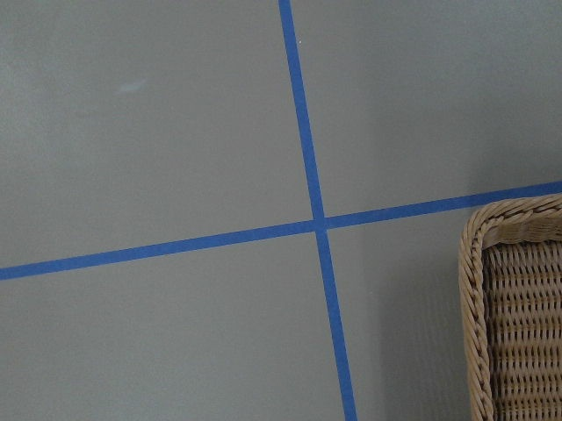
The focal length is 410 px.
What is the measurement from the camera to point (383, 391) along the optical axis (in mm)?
353

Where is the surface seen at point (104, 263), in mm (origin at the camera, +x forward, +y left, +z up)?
(357, 154, -45)

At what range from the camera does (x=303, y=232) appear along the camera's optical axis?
1.173 feet

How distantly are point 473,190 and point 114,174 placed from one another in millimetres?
317

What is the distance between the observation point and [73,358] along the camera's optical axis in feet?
1.167

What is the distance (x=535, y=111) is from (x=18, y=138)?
460 mm

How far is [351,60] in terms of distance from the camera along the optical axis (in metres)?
0.362

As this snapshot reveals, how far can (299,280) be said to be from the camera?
14.03 inches

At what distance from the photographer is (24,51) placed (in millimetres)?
364

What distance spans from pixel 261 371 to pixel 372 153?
0.214 m

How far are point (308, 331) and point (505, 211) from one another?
18.3 centimetres

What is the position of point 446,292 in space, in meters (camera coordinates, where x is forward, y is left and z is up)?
(0.355, -0.144, -0.070)

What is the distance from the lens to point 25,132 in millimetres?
362

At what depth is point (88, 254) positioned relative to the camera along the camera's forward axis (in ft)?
1.174

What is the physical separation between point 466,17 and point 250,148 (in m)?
0.226

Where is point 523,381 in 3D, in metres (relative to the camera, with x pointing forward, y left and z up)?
(0.337, -0.202, -0.141)

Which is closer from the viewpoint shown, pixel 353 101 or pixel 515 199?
pixel 515 199

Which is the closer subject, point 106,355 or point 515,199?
point 515,199

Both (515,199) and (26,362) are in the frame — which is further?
(26,362)

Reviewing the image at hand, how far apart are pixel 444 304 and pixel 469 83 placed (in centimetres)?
19.6

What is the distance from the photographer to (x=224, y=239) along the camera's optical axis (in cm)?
35.7
